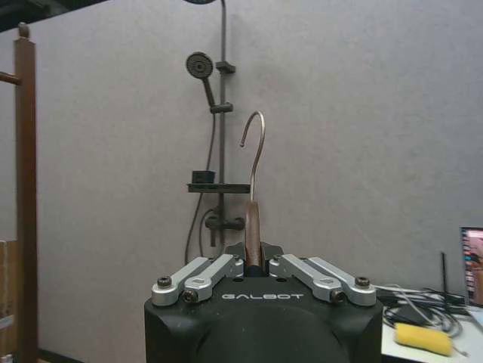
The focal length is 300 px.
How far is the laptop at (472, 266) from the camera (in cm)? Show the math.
Actual span ≈ 24.6 cm
Edge pixels: (472, 228), (472, 315)
Span in the image = 315 - 228 = 87 px
Depth = focal length × actual span / span in the image = 300 × 24.6 / 87 = 84.8 cm
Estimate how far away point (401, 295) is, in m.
0.926
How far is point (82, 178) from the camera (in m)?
1.752
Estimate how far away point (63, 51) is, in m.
1.832
